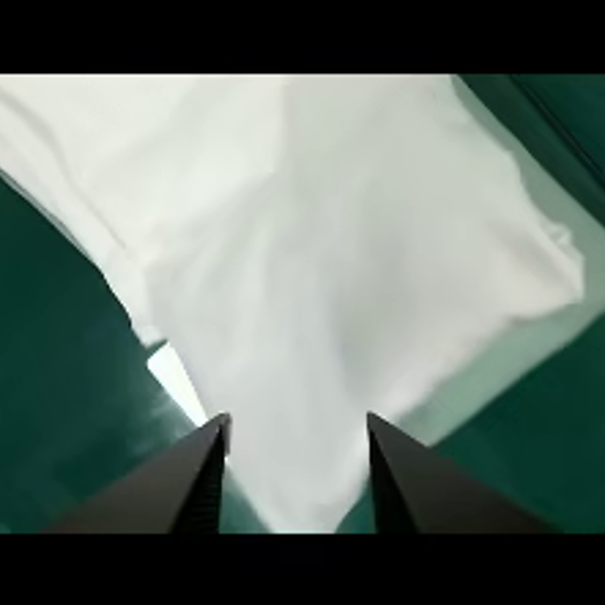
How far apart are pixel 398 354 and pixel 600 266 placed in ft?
0.34

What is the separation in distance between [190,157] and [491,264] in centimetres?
15.7

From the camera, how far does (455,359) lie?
1.056 ft

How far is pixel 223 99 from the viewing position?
0.31 meters

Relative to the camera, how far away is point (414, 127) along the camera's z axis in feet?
1.02

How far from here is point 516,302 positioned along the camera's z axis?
32.0 centimetres

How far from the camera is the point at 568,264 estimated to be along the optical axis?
0.31 metres

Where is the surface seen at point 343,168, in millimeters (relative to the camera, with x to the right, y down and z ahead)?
(20, -65, 311)

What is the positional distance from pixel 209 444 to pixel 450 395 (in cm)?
20.5

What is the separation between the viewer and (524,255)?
1.046ft

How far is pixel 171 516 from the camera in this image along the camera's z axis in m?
0.12

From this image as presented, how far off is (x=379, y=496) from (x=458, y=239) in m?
0.19

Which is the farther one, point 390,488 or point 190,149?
point 190,149

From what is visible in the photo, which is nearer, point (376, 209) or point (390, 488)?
point (390, 488)

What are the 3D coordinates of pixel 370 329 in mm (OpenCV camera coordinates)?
(34, 14, 319)

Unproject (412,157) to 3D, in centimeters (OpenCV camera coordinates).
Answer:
(5.3, -7.0, 31.3)

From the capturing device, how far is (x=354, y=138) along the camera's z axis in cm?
31.0

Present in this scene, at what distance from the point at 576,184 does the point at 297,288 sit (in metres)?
0.14

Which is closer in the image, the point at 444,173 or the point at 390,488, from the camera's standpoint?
the point at 390,488

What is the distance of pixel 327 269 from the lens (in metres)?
0.32

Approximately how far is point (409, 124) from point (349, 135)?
29 mm
